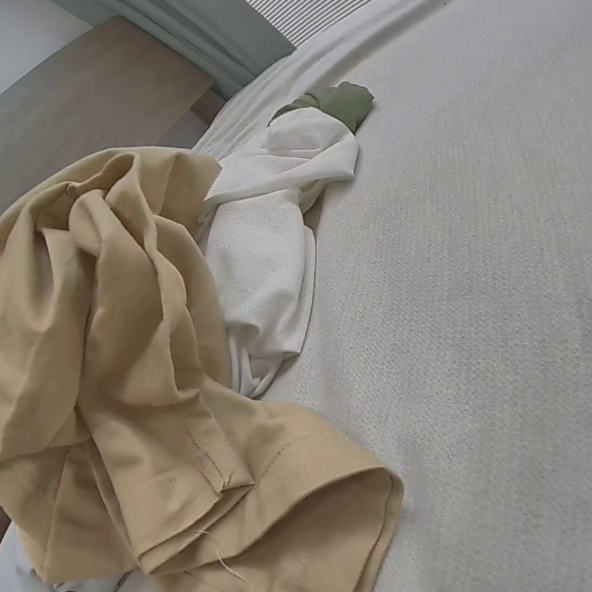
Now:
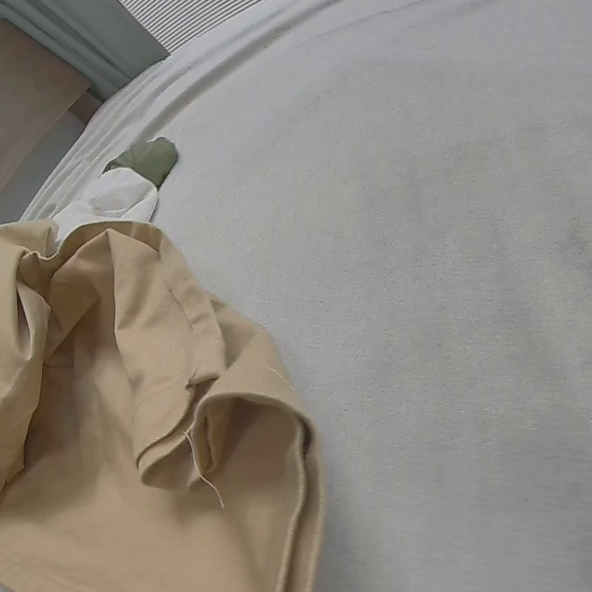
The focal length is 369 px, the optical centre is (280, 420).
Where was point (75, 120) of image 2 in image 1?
[197, 117]
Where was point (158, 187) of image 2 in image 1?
[353, 131]
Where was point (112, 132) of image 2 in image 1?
[252, 112]
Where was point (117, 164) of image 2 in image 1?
[294, 107]
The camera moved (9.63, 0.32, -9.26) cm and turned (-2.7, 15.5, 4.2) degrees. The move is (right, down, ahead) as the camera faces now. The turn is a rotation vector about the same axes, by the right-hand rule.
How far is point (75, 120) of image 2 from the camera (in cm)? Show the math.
Same point in image 1: (197, 117)
Lens distortion: too large to triangulate
Depth ≈ 86.5 cm
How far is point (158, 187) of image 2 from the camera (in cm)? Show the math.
Same point in image 1: (353, 131)
Lens distortion: too large to triangulate
Depth ≈ 31.5 cm
